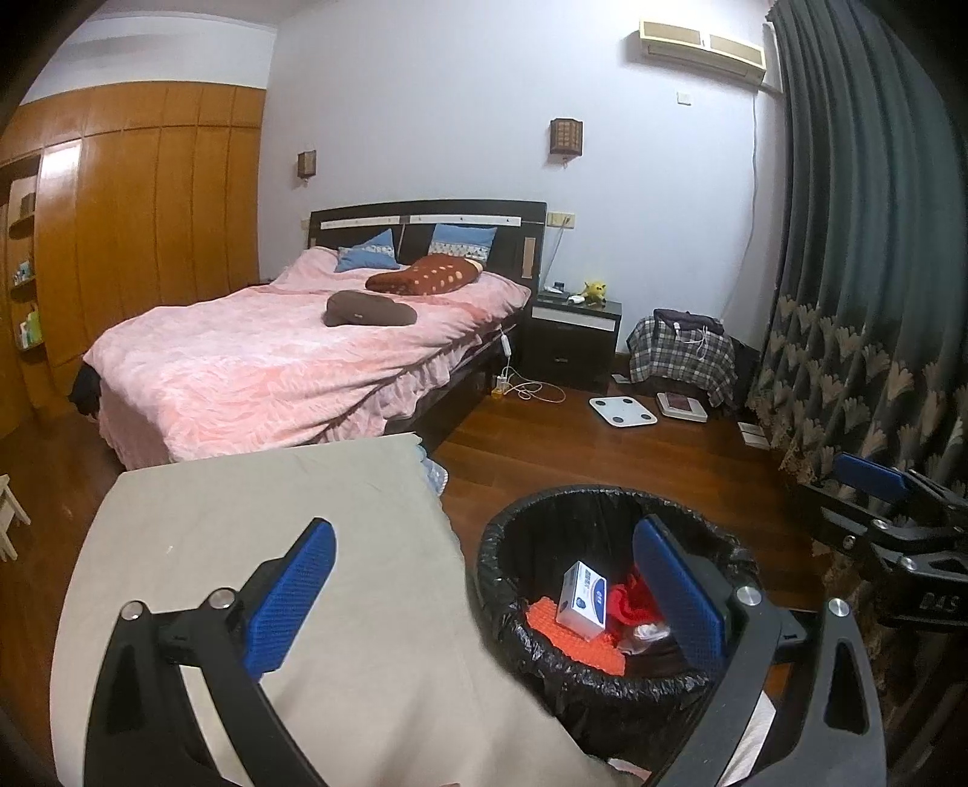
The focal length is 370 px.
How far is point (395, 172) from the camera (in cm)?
220.4
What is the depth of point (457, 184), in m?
2.11
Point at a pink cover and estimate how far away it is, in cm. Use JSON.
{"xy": [290, 357], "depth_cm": 86.9}
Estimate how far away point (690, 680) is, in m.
0.21
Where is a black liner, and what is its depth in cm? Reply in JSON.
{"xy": [502, 581], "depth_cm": 33.1}
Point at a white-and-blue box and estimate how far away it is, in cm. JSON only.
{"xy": [582, 599], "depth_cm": 39.5}
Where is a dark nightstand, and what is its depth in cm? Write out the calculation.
Position in the image: (575, 339)
Edges: (520, 333), (616, 349)
Span in the image = √((616 - 520)² + (349 - 333)²) = 97 px
Real span ≈ 53.1 cm
Distance = focal length × real span / span in the image = 370 × 53.1 / 97 = 202.5 cm
